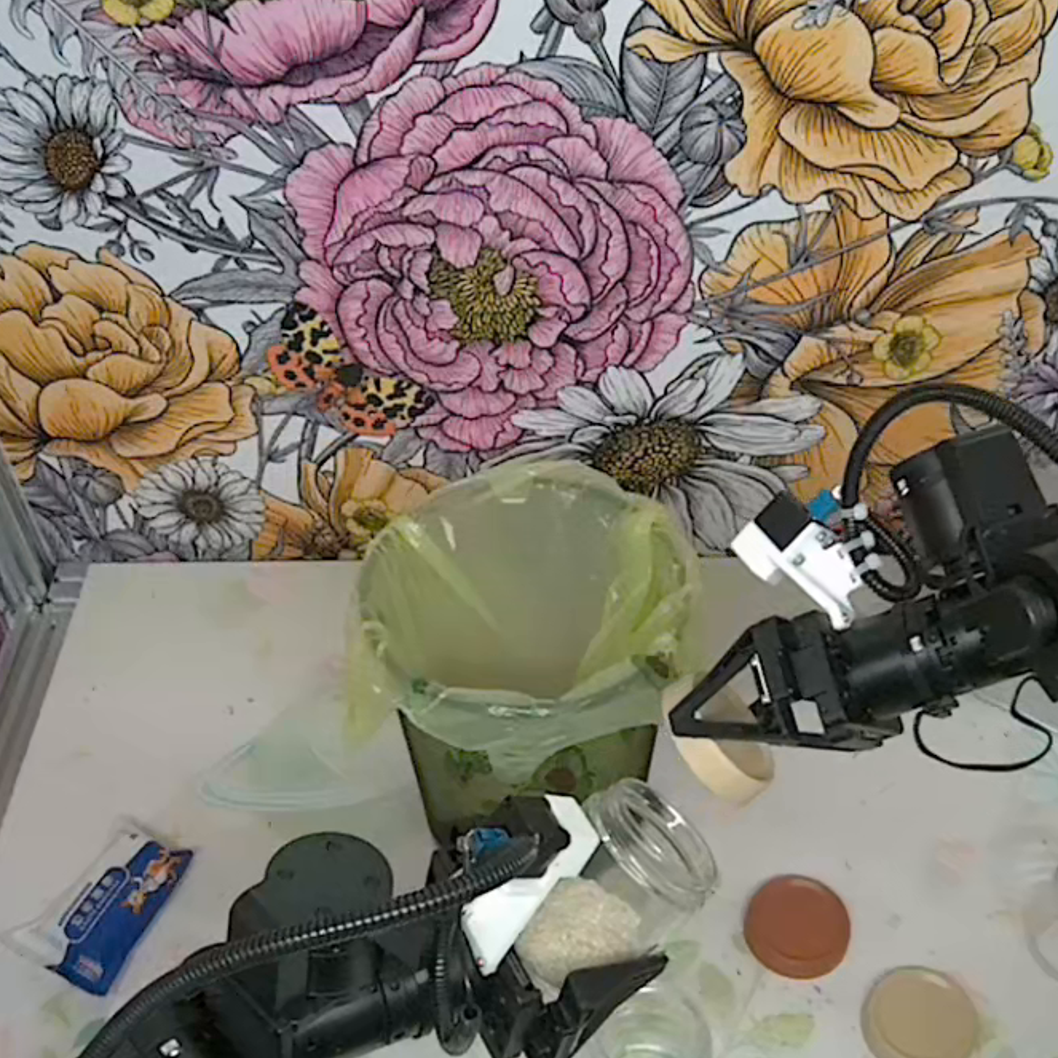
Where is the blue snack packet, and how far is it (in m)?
(96, 919), 0.951 m
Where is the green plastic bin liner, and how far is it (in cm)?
(532, 616), 93.8 cm
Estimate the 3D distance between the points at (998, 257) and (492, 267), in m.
0.423
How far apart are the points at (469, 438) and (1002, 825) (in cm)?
59.7
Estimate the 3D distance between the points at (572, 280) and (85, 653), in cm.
59.0
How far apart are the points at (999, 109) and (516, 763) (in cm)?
62.3
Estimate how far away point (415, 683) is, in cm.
79.7
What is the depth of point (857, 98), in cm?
91.7
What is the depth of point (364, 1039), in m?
0.586
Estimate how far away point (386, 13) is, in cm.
87.2
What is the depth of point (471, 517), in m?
0.910
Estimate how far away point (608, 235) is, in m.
1.001
